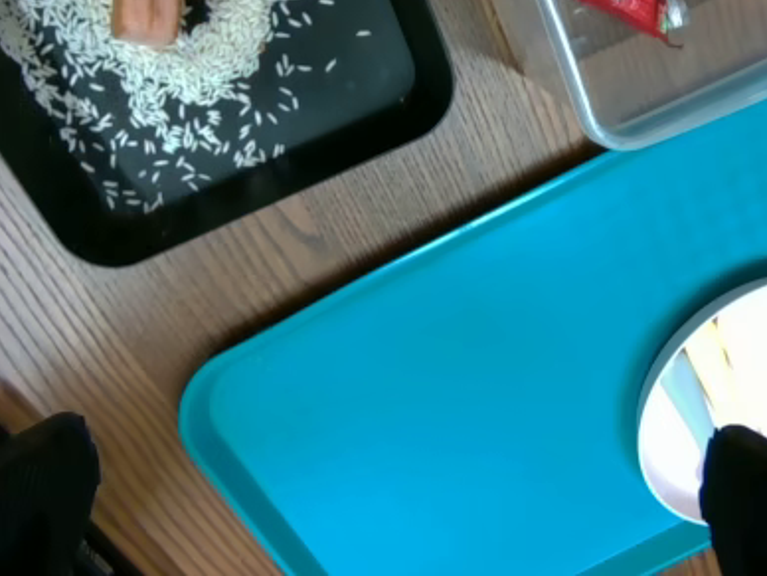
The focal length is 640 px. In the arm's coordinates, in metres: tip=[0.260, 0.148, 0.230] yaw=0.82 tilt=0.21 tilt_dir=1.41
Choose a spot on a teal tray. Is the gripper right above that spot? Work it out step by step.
Teal tray: pixel (410, 428)
Spot straight below the gripper: (318, 130)
Offset right in the image ≈ 0.048 m
Offset up in the image ≈ -0.182 m
Image right, in the arm's axes = (cos(yaw), sin(yaw)) = (cos(0.82), sin(0.82)) = (0.682, 0.731)
Image up, in the arm's axes = (-sin(yaw), cos(yaw)) = (-0.731, 0.682)
Move = offset right * image right + offset up * image up = 0.048 * (0.682, 0.731) + (-0.182) * (-0.731, 0.682) = (0.166, -0.089) m
New position = tip + move = (0.260, 0.148) + (0.166, -0.089) = (0.426, 0.059) m
Distance to move = sqrt(0.166^2 + (-0.089)^2) = 0.188 m
Lined up (within 0.02 m)? 0.188 >= 0.02, so no
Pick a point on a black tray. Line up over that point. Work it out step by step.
Black tray: pixel (352, 123)
Spot straight below the gripper: (318, 130)
Offset right in the image ≈ 0.017 m
Offset up in the image ≈ 0.002 m
Image right, in the arm's axes = (cos(yaw), sin(yaw)) = (cos(0.82), sin(0.82)) = (0.682, 0.731)
Image up, in the arm's axes = (-sin(yaw), cos(yaw)) = (-0.731, 0.682)
Move = offset right * image right + offset up * image up = 0.017 * (0.682, 0.731) + 0.002 * (-0.731, 0.682) = (0.010, 0.014) m
New position = tip + move = (0.260, 0.148) + (0.010, 0.014) = (0.270, 0.162) m
Distance to move = sqrt(0.010^2 + 0.014^2) = 0.017 m
Lined up before moving (within 0.02 m)? 0.017 < 0.02, so yes
